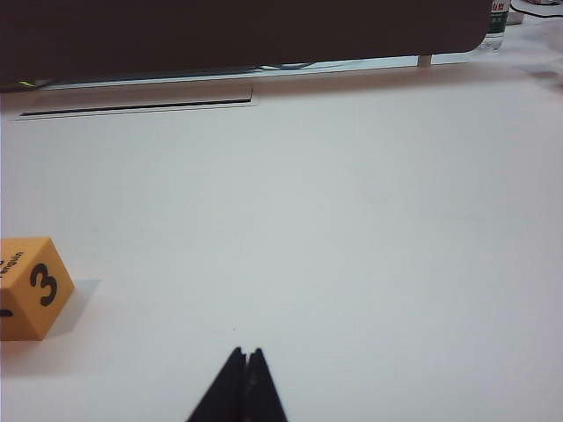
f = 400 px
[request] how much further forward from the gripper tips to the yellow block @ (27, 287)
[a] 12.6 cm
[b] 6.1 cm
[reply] a
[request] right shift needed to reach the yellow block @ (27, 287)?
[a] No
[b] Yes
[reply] a
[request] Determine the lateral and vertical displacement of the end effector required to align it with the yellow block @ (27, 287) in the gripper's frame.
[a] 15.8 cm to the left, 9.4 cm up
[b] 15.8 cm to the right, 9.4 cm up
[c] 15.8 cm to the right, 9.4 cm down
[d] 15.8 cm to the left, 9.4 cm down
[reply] d
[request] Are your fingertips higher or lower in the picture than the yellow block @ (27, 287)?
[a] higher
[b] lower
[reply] b
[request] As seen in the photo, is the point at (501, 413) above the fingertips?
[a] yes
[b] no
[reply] b
